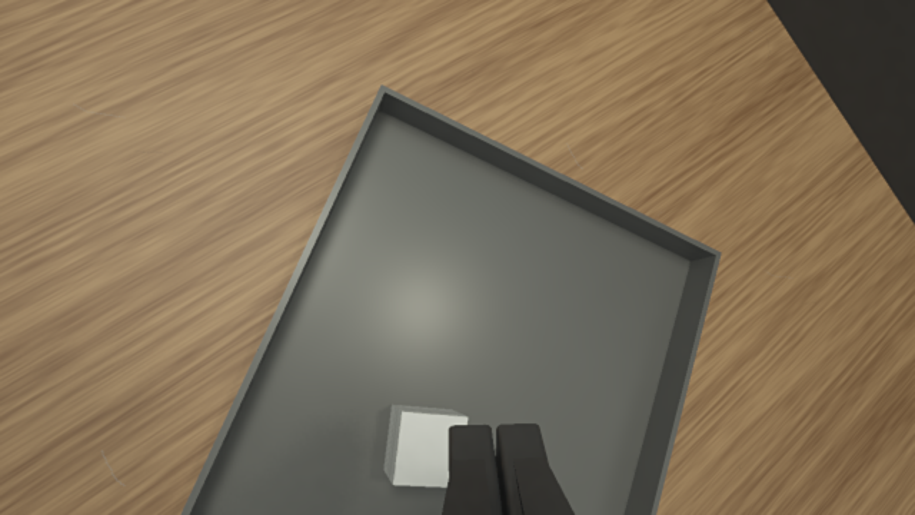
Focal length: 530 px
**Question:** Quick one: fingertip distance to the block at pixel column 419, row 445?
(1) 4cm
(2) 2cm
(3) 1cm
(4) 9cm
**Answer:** 4

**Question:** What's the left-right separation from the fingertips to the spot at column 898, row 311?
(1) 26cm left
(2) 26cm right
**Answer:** 2

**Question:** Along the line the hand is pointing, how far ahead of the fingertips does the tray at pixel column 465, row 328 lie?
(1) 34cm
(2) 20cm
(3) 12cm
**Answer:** 3

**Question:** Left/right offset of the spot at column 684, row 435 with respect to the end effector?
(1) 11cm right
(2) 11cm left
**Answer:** 1

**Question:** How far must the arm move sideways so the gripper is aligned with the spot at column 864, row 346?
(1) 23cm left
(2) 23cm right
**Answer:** 2

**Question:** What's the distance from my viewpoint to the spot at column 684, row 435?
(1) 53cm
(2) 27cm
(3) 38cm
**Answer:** 2

